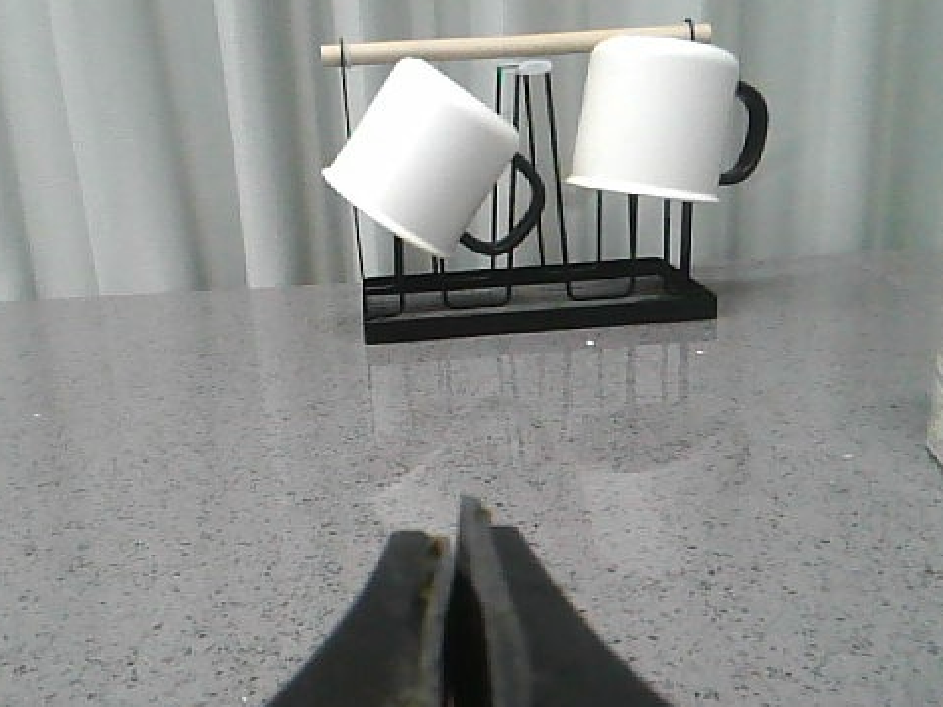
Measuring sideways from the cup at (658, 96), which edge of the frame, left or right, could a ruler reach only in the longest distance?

left

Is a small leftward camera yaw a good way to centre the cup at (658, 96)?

no

